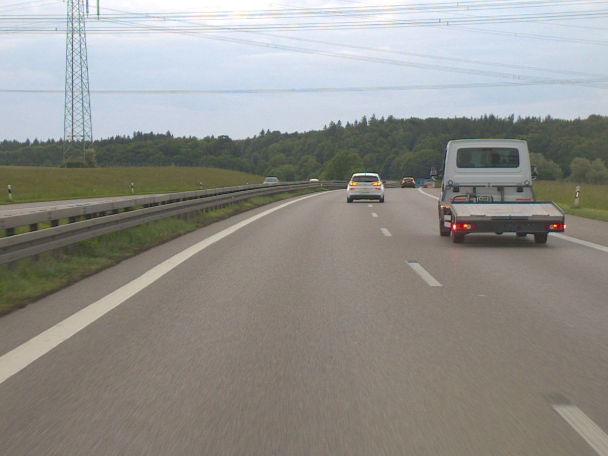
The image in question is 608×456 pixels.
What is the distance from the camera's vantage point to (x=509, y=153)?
38.9 metres

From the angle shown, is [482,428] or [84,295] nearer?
[482,428]

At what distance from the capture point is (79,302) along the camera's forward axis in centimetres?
2082

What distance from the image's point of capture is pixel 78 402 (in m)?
12.0

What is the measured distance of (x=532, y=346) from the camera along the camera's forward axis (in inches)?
620

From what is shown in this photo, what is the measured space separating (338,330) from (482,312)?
2.55 metres

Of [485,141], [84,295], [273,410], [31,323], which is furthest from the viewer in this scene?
[485,141]

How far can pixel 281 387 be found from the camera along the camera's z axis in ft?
42.1

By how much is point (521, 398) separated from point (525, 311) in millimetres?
7429

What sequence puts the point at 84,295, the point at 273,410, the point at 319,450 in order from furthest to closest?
1. the point at 84,295
2. the point at 273,410
3. the point at 319,450

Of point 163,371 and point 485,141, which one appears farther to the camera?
point 485,141

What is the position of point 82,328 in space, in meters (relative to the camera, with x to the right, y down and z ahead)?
(-2.09, 0.94, 17.24)

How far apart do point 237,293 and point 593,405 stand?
10.6m

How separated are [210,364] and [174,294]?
785cm

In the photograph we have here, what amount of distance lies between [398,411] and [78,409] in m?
2.05

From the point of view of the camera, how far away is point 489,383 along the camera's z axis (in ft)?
43.1

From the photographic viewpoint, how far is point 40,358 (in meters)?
14.6

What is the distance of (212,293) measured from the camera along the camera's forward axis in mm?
22231

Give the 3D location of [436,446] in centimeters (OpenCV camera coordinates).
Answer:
(74, 121, 1022)

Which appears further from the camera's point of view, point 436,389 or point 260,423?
point 436,389

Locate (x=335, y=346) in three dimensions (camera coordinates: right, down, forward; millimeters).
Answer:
(266, 1013, 15665)

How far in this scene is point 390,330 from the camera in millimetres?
17380

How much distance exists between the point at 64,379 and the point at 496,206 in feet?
76.6
